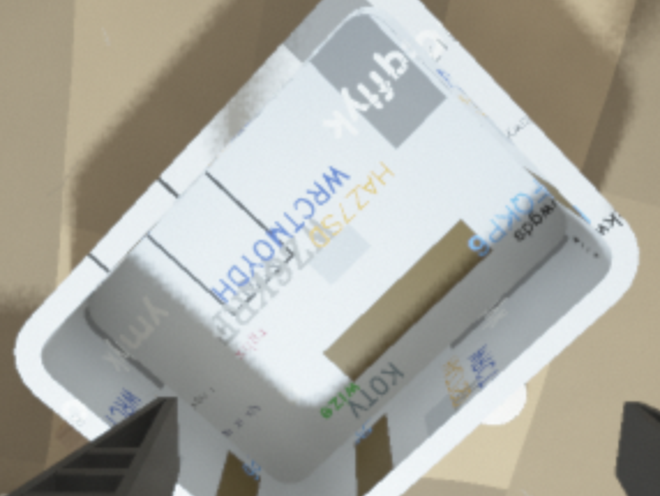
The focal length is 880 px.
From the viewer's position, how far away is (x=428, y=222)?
0.26 metres

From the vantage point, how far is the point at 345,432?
271 mm

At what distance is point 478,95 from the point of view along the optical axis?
8.07 inches

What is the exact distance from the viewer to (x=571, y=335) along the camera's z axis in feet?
0.71

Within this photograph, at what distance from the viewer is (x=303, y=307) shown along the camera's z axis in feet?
0.86

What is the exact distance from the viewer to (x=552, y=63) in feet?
0.82

